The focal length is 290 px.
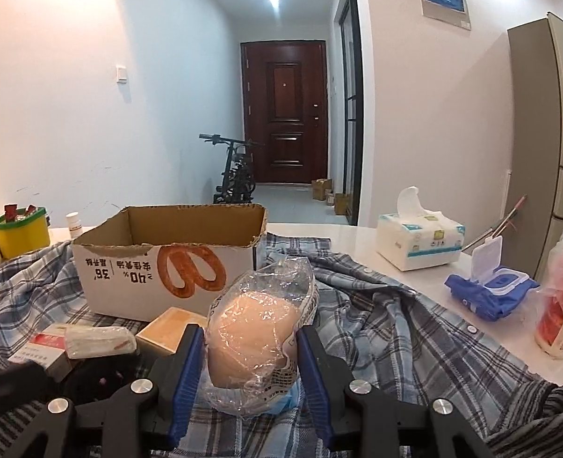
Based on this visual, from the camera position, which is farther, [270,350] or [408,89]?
[408,89]

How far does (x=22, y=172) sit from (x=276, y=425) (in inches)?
40.49

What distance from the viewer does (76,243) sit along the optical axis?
26.7cm

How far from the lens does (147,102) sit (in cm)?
143.3

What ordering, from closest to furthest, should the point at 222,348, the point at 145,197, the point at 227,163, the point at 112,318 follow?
1. the point at 222,348
2. the point at 112,318
3. the point at 145,197
4. the point at 227,163

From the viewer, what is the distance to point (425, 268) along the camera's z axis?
41.5 cm

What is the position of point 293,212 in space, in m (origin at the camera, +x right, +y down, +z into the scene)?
(0.127, -0.176, 3.047)

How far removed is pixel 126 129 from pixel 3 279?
1.187 metres

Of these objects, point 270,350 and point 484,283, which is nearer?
point 270,350

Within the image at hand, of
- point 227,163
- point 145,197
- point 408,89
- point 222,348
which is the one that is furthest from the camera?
point 227,163

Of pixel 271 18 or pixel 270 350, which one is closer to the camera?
pixel 270 350

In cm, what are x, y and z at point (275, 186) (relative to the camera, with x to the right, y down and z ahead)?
(-8.5, -62.3, 416.4)

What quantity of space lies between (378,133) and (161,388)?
1532 millimetres

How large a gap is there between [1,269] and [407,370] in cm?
57.1

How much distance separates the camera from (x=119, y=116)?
1187mm

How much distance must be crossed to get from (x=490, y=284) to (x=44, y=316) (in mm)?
581

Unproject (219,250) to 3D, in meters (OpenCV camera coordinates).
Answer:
(-0.053, 0.018, 0.241)

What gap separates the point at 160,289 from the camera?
0.853 ft

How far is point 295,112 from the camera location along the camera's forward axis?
3853mm

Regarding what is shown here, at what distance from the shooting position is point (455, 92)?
124.7 centimetres

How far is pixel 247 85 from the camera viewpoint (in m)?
3.749

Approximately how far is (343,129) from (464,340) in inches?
119.43

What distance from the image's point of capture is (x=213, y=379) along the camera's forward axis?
0.104 m
